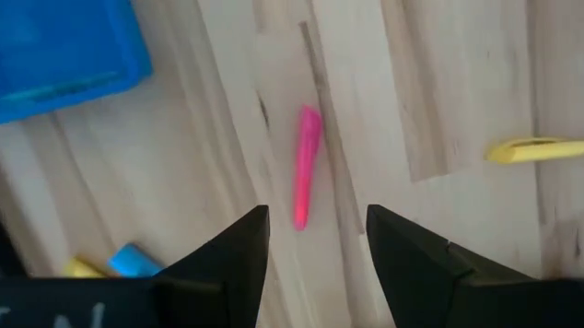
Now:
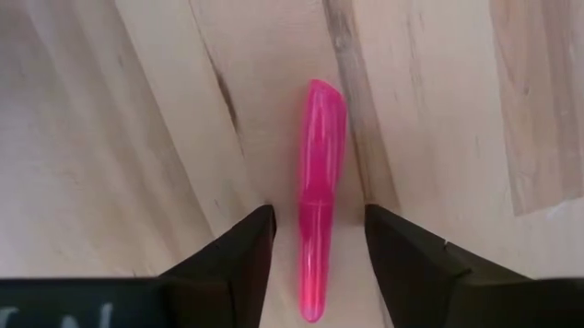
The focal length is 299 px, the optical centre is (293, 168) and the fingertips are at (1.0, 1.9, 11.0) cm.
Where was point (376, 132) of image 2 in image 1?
[336, 131]
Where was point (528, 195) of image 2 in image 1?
[417, 169]
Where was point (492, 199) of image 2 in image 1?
[398, 171]
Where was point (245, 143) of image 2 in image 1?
[271, 133]
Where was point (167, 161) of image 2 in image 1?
[232, 141]
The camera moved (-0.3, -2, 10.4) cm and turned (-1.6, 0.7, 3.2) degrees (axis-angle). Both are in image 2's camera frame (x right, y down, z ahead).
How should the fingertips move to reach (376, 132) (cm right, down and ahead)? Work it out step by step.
In image 1: (336, 131)
Lens distortion: small
With the camera's turn undone = (336, 131) rotated by (1.6, -0.7, -3.2) degrees = (330, 120)
Shift in x = 330 - 376 = -46 px
Pixels from centre = 330 - 293 = 37 px
Depth = (focal length × move right - pixels from centre × move ahead) / shift = (299 × (-0.3) - 37 × 10.4) / (-46) = (-89.7 - 384.8) / (-46) = -474.5 / (-46) = 10.3 cm
Right of the camera = (x - centre x) × depth / focal length = (376 - 293) × 10.3 / 299 = 2.9 cm
Down from the camera = (y - centre y) × depth / focal length = (132 - 168) × 10.3 / 299 = -1.2 cm
Offset = (right, down, depth) - fingertips = (2.9, -1.2, 10.3) - (1.0, 1.9, 11.0) = (1.9, -3.1, -0.7) cm
Between the fingers? no
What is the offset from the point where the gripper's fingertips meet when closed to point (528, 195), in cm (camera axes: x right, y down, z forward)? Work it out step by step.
In image 1: (417, 169)
Lens distortion: small
With the camera's turn undone = (417, 169) rotated by (1.6, -0.7, -3.2) degrees = (412, 154)
Shift in x = 412 - 528 = -116 px
Pixels from centre = 412 - 293 = 119 px
Depth = (focal length × move right - pixels from centre × move ahead) / shift = (299 × (-0.3) - 119 × 10.4) / (-116) = (-89.7 - 1237.6) / (-116) = -1327.3 / (-116) = 11.4 cm
Right of the camera = (x - centre x) × depth / focal length = (528 - 293) × 11.4 / 299 = 9.0 cm
Down from the camera = (y - centre y) × depth / focal length = (195 - 168) × 11.4 / 299 = 1.0 cm
Offset = (right, down, depth) - fingertips = (9.0, 1.0, 11.4) - (1.0, 1.9, 11.0) = (8.0, -0.9, 0.4) cm
Between the fingers? no
